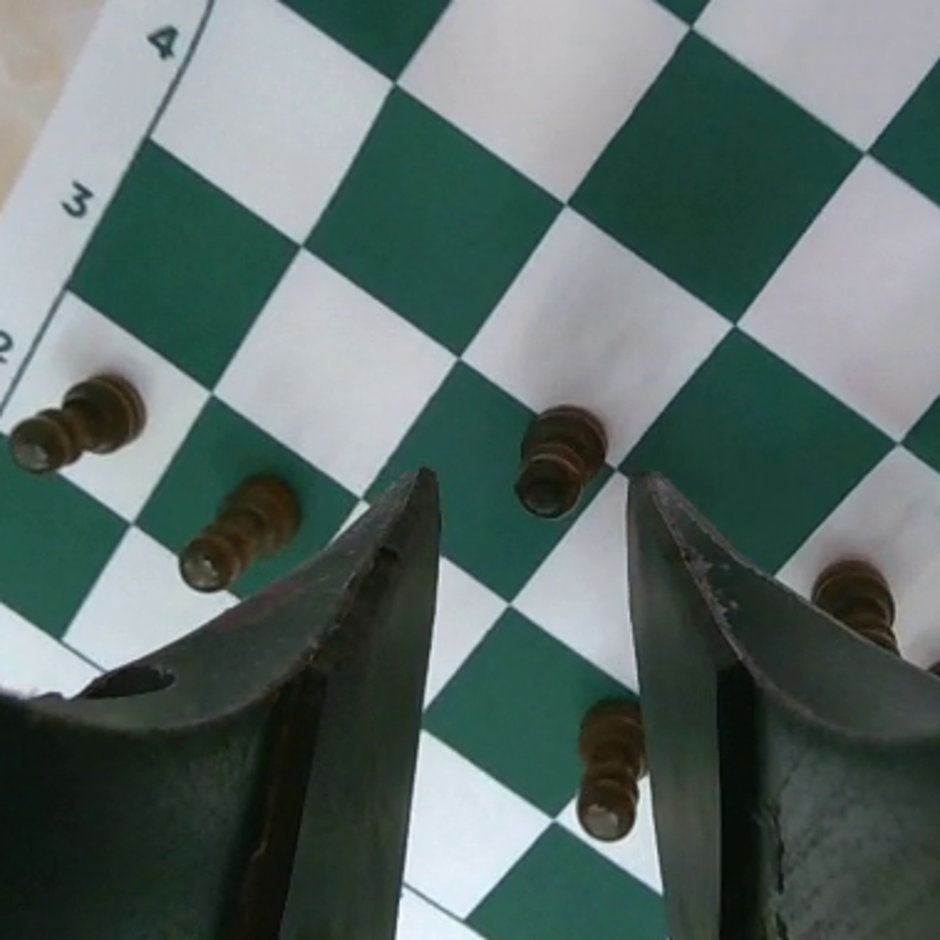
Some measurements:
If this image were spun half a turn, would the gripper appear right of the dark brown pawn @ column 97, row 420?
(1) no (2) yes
1
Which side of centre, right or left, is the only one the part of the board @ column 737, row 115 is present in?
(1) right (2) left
1
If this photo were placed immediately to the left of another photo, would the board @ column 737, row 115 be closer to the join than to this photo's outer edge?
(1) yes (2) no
1
